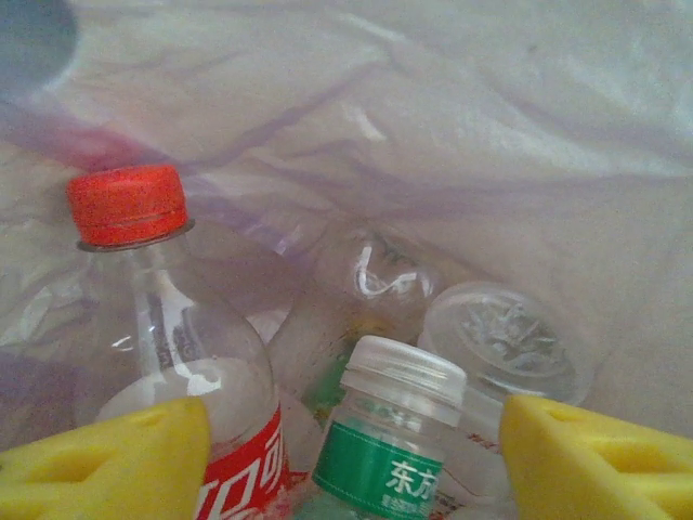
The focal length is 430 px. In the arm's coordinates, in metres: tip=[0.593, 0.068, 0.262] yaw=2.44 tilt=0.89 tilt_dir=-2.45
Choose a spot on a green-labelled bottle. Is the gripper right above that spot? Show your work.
Green-labelled bottle: at (381, 460)
Spot straight below the gripper: (324, 428)
Error right in the image ≈ 0.015 m
Error up in the image ≈ -0.010 m
Image right, in the arm's axes = (cos(yaw), sin(yaw)) = (cos(2.44), sin(2.44)) = (-0.764, 0.645)
Image up, in the arm's axes = (-sin(yaw), cos(yaw)) = (-0.645, -0.764)
Move = error right × image right + error up × image up = 0.015 × (-0.764, 0.645) + (-0.010) × (-0.645, -0.764) = (-0.005, 0.017) m
New position = tip + move = (0.593, 0.068) + (-0.005, 0.017) = (0.588, 0.085) m
Length of the move = √((-0.005)² + 0.017²) = 0.018 m
Lined up (within 0.02 m)? 0.018 < 0.02, so yes
